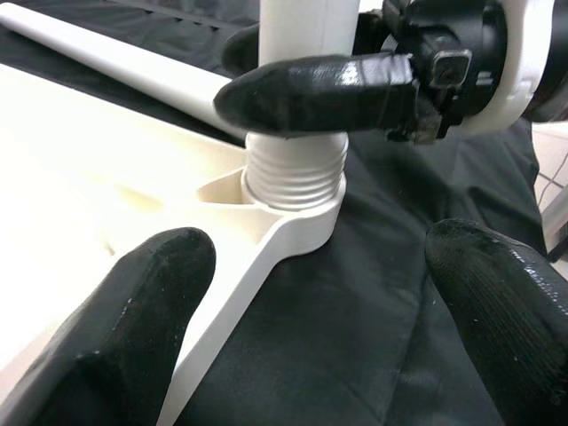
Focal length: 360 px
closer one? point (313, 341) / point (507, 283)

Depth-wise, of point (313, 341) and point (507, 283), the nearer is point (507, 283).

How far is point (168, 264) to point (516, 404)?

The real-world distance between point (168, 264) and point (516, 404) is approximately 70 mm.

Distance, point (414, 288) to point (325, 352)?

The distance separating point (414, 288) and point (325, 352) is roughly 69 mm.

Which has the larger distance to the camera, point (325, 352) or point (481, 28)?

Of the pair point (325, 352) and point (481, 28), the one farther out is point (325, 352).

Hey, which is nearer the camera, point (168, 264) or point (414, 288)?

Of point (168, 264) and point (414, 288), the lower depth value goes to point (168, 264).

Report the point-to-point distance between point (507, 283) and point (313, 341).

The actual distance between point (507, 283) and point (313, 341) is close to 133 mm.

